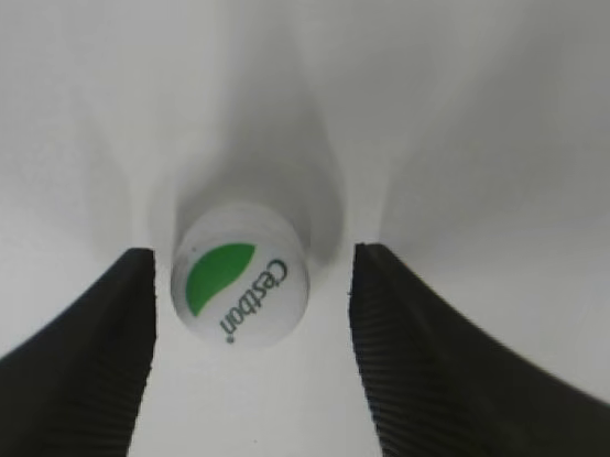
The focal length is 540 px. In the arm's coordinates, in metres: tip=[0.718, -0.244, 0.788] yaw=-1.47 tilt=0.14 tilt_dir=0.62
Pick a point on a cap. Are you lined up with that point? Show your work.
Cap: at (239, 290)
Where the gripper would land: (255, 286)
Gap right in the image ≈ -0.004 m
Gap up in the image ≈ 0.001 m
Image right, in the arm's axes = (cos(yaw), sin(yaw)) = (cos(-1.47), sin(-1.47)) = (0.101, -0.995)
Image up, in the arm's axes = (-sin(yaw), cos(yaw)) = (0.995, 0.101)
Move = gap right * image right + gap up * image up = -0.004 * (0.101, -0.995) + 0.001 * (0.995, 0.101) = (0.001, 0.004) m
Target = tip + move = (0.718, -0.244) + (0.001, 0.004) = (0.719, -0.240) m
Distance to move = sqrt(0.001^2 + 0.004^2) = 0.004 m
Lined up (within 0.02 m)? 0.004 < 0.02, so yes
